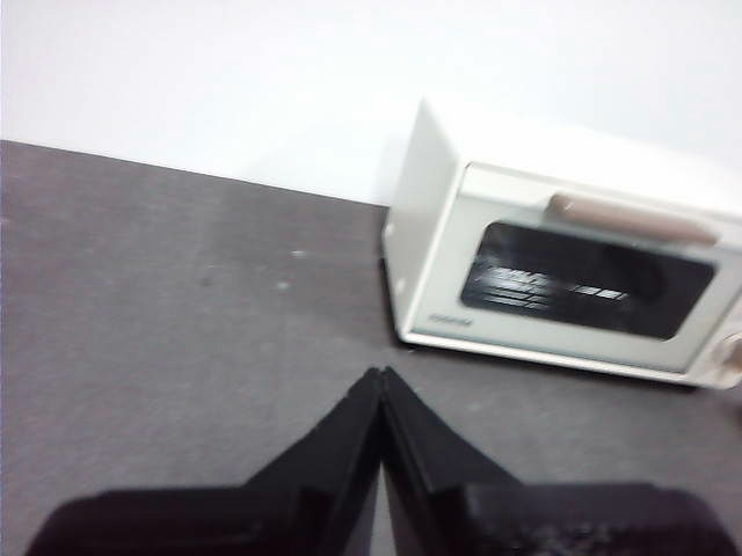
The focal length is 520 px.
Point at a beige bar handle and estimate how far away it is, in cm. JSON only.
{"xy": [573, 209], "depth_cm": 39.4}
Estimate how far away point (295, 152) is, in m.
0.75
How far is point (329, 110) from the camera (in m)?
0.73
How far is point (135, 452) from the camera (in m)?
0.35
